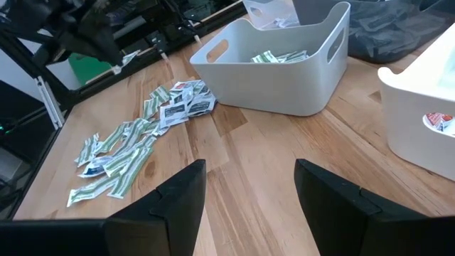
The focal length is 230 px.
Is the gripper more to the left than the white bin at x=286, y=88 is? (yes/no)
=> Yes
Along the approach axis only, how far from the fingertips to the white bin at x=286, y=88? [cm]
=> 16.2 centimeters
